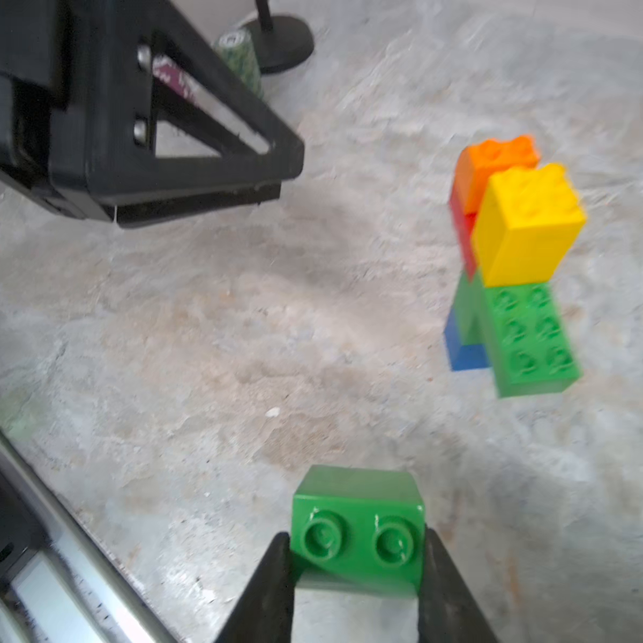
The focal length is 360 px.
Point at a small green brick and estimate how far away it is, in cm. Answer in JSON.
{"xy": [359, 510], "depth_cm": 8.8}
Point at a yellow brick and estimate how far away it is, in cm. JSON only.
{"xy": [531, 219], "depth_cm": 15.3}
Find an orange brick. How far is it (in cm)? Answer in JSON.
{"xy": [488, 157], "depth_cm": 18.0}
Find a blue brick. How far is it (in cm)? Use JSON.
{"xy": [466, 356], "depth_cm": 25.6}
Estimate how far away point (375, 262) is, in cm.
32.6
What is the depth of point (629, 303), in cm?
28.5
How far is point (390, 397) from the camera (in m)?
0.268
